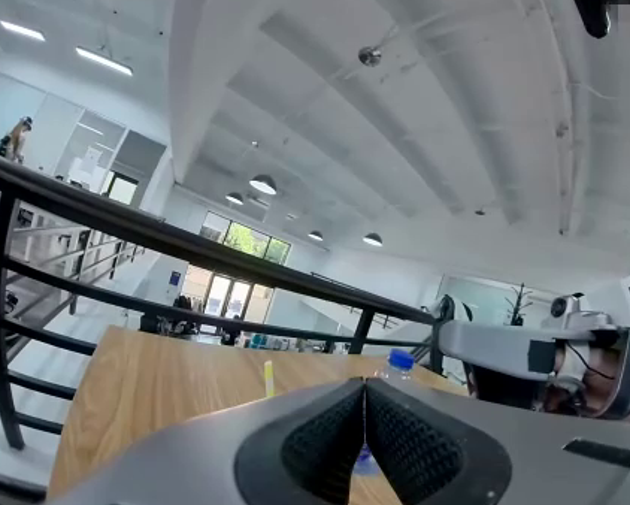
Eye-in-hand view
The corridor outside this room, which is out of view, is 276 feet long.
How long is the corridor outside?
276 feet
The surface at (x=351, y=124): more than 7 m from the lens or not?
no
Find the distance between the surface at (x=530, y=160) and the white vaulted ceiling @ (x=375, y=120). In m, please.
About 2.73 m, straight-line.
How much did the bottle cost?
The photo can't show what the bottle cost.
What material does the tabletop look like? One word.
Wood
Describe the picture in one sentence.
A gripper with dark textured fingers is over a wooden table holding a blue-capped bottle and a thin yellow object, beside a black railing in a large room with a white ceiling.
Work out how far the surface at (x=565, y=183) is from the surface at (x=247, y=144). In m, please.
Estimated: 6.83 m.
